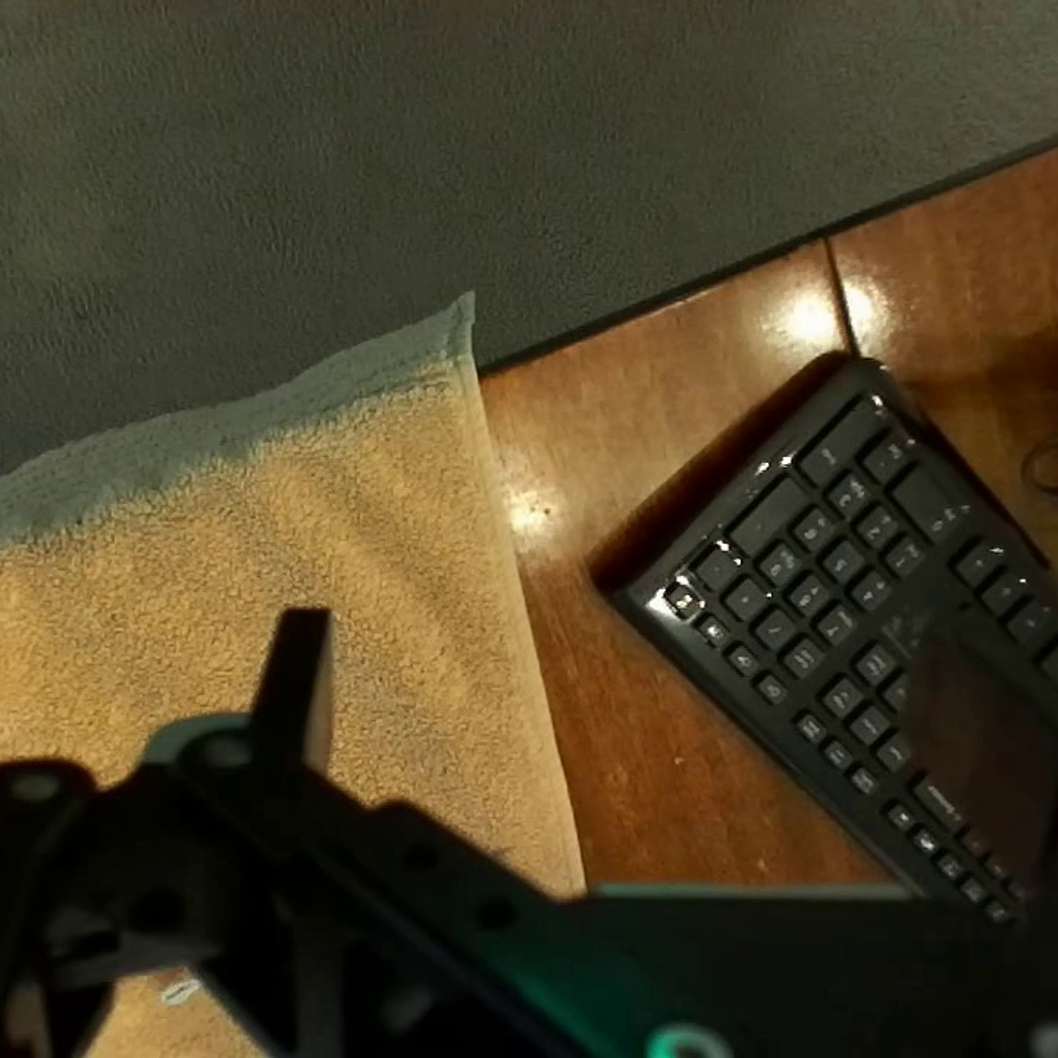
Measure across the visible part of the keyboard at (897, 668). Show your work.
Physical span ≈ 13.5 cm
Opposite edges: (794, 776), (1025, 537)
Apparent span = √((1025 - 794)² + (776 - 537)²) = 332 px
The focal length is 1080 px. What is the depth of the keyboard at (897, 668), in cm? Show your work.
Depth = focal length · physical span / apparent span = 1080 · 13.5 / 332 = 43.9 cm
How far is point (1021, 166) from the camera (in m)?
0.41
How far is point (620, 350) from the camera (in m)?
0.41
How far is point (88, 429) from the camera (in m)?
1.14
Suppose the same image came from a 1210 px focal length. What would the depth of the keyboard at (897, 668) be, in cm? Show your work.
Depth = focal length · physical span / apparent span = 1210 · 13.5 / 332 = 49.2 cm
